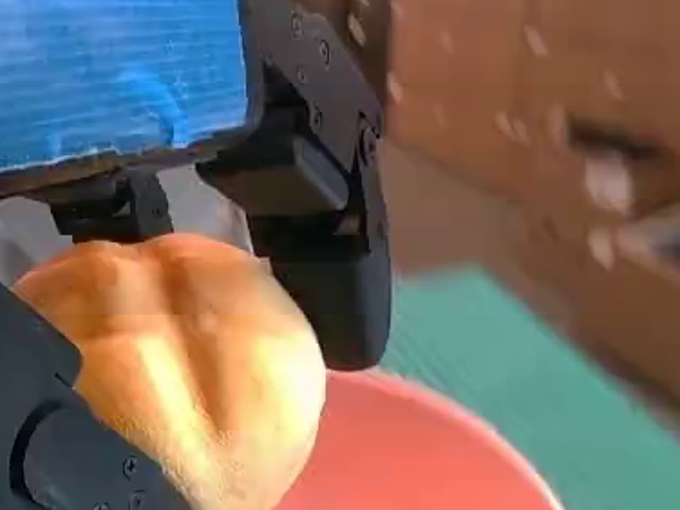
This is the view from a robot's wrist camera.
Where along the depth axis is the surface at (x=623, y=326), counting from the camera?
1.62 m.
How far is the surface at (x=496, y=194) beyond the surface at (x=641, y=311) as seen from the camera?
0.82 m.
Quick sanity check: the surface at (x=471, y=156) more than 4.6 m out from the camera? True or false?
False.
